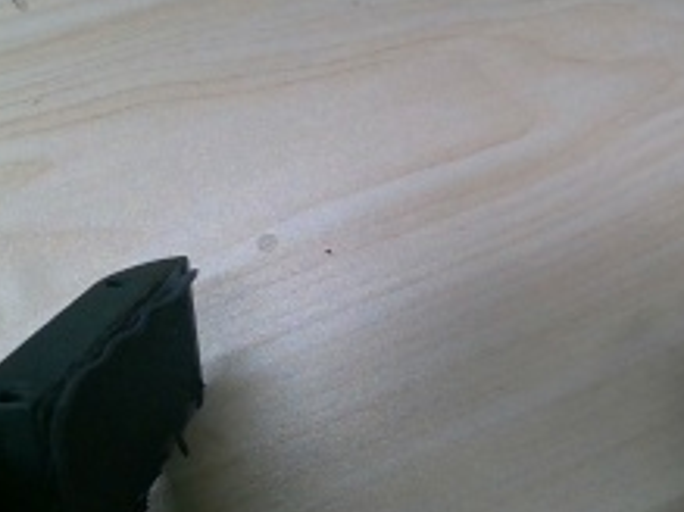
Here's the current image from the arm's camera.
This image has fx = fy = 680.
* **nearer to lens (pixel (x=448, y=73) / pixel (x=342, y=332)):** pixel (x=342, y=332)
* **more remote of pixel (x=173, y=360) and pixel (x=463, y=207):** pixel (x=463, y=207)
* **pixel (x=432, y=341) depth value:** 4.3 inches
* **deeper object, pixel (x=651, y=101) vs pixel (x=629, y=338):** pixel (x=651, y=101)
